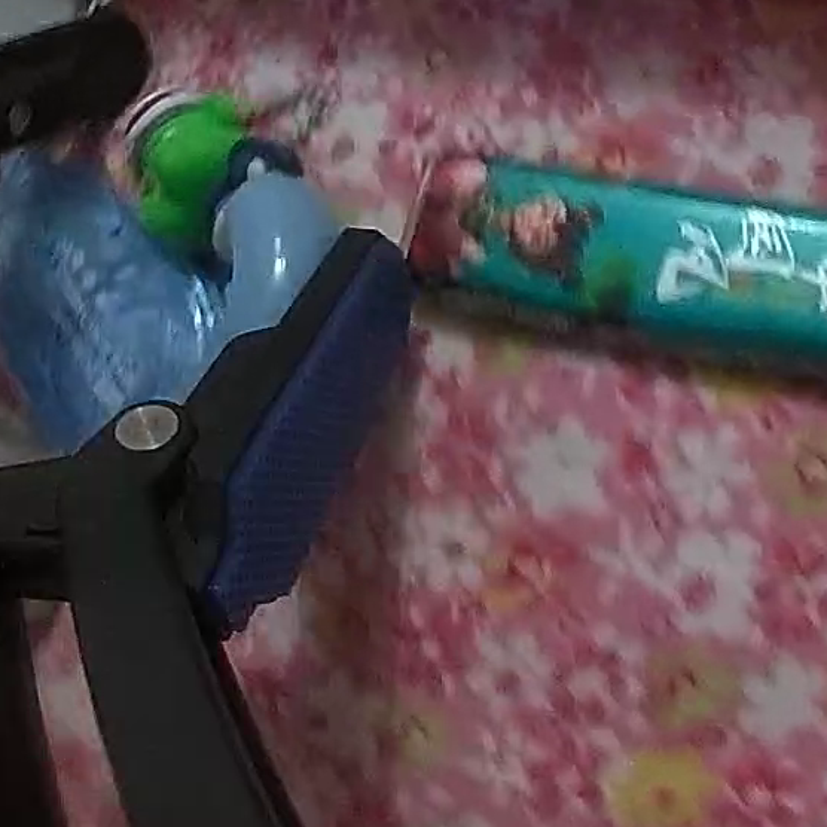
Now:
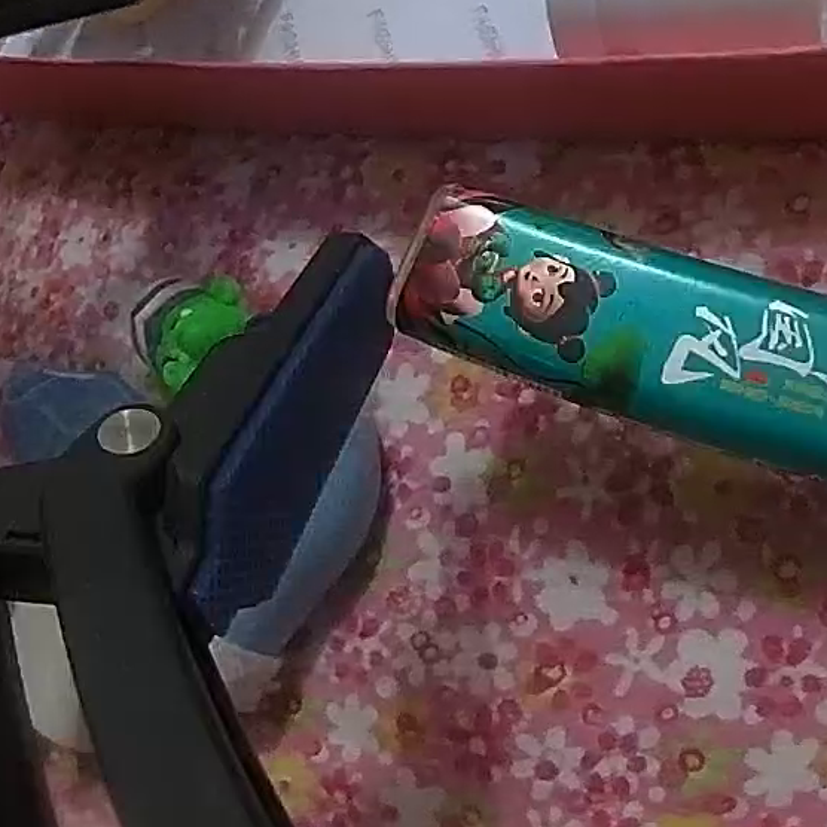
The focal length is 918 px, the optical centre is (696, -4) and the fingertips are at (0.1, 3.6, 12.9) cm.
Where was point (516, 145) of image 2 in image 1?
out of view
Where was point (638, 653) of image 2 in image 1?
[631, 552]
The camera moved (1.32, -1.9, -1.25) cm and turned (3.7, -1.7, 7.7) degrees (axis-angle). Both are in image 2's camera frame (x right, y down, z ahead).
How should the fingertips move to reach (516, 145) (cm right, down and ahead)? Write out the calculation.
Same point in image 1: out of view, so can't triangulate
Depth ≈ 17.1 cm
Right of the camera = (x − centre x) × depth / focal length = (516 − 696) × 17.1 / 918 = -3.4 cm
Down from the camera = (y − centre y) × depth / focal length = (145 − (-4)) × 17.1 / 918 = 2.8 cm
Offset = (right, down, depth) − fingertips = (-3.4, 2.8, 17.1) − (0.1, 3.6, 12.9) = (-3.5, -0.8, 4.2) cm
Between the fingers? no
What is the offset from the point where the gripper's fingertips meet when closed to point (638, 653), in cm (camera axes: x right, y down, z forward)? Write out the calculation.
Same point in image 1: (631, 552)
Lens distortion: too large to triangulate
Depth ≈ 11.1 cm
Right of the camera ≈ -0.9 cm
Down from the camera ≈ 9.8 cm
Offset = (right, down, depth) − fingertips = (-0.9, 9.8, 11.1) − (0.1, 3.6, 12.9) = (-1.0, 6.2, -1.8) cm
Between the fingers? no
